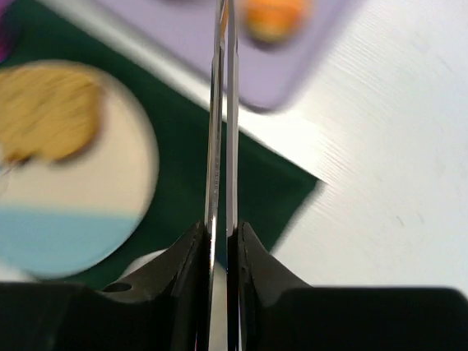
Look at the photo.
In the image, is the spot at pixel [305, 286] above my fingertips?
No.
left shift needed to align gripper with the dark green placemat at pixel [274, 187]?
No.
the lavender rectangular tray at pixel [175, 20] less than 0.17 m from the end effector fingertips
No.
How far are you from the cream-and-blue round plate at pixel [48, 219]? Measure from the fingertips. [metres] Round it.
0.25
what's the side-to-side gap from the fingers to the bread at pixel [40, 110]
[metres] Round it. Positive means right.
-0.18
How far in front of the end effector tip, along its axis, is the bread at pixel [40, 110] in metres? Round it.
0.16
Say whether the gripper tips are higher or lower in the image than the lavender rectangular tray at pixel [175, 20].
Lower.
